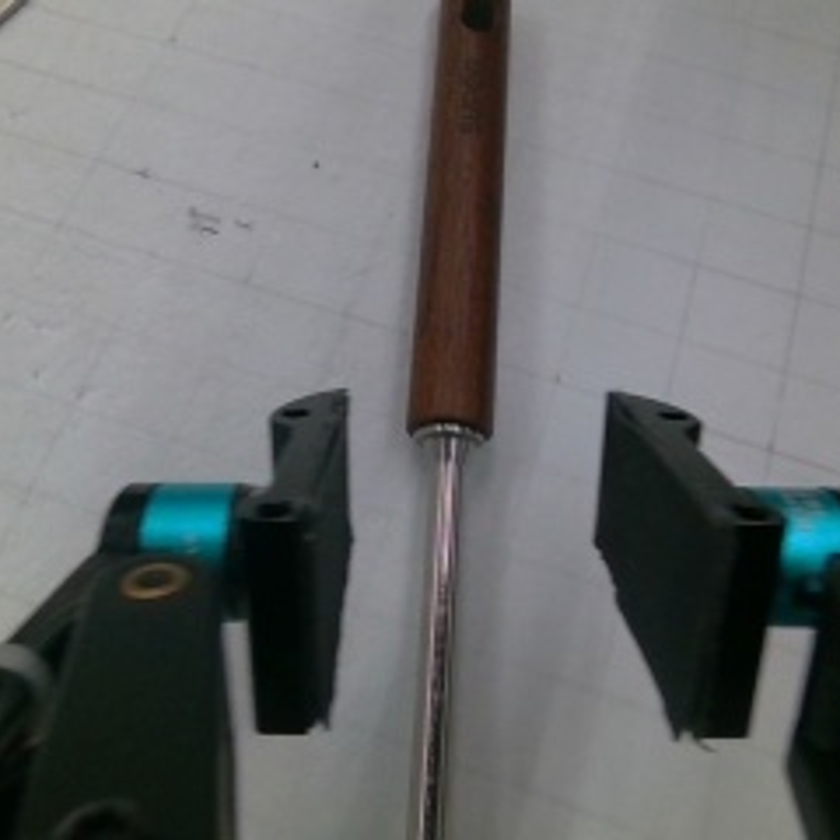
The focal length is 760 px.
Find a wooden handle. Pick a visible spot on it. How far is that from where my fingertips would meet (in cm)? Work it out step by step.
Where the fingertips would meet: pixel (467, 470), depth ~ 11.4 cm
Wooden handle: pixel (449, 397), depth ~ 14.7 cm
Forward = object depth - fingertip depth = 14.7 - 11.4 = 3.3 cm
Right of the fingertips ~ -0.1 cm
Down from the fingertips ~ -1.2 cm
Distance = sqrt(forward**2 + right**2 + down**2) = sqrt(3.3**2 + (-0.1)**2 + (-1.2)**2) = 3.5 cm
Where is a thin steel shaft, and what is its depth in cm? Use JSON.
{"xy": [446, 442], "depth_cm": 15.1}
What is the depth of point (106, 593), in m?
0.063
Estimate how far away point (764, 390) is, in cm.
16.5
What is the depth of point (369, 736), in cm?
13.9
